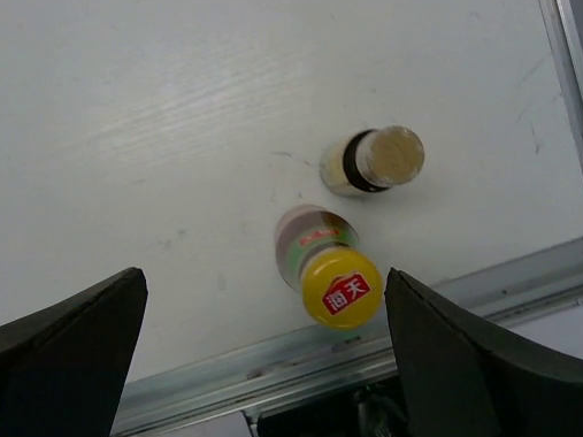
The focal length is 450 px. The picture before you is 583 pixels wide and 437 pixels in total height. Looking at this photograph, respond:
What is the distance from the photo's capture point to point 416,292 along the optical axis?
12.0 cm

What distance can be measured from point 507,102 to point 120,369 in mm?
354

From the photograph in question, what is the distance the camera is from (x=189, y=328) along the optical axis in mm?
370

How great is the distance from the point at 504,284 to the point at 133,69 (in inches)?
14.06

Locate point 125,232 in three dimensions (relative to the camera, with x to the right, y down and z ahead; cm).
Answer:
(-13.4, 1.2, 36.3)

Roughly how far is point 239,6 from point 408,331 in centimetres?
31.0

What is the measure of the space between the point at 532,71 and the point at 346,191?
0.612 feet

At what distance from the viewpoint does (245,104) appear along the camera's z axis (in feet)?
1.176

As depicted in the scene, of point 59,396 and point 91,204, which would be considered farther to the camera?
point 91,204

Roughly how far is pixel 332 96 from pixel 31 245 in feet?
0.892

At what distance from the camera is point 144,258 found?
365 mm

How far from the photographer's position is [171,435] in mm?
371

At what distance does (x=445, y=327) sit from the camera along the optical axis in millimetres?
97

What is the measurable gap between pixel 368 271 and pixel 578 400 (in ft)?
0.409

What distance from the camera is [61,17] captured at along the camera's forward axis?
0.348 m

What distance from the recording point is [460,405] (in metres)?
0.088

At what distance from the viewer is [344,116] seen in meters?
0.362

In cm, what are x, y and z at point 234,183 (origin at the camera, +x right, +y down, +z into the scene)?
(-4.6, -2.8, 36.3)

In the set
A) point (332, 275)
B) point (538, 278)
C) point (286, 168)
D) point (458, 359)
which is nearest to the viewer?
point (458, 359)

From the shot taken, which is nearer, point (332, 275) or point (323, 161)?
point (332, 275)

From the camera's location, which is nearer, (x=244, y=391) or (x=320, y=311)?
(x=320, y=311)

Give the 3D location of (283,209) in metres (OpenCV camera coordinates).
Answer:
(-0.007, -0.007, 0.366)

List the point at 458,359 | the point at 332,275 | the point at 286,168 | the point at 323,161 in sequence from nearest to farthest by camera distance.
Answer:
the point at 458,359 → the point at 332,275 → the point at 323,161 → the point at 286,168
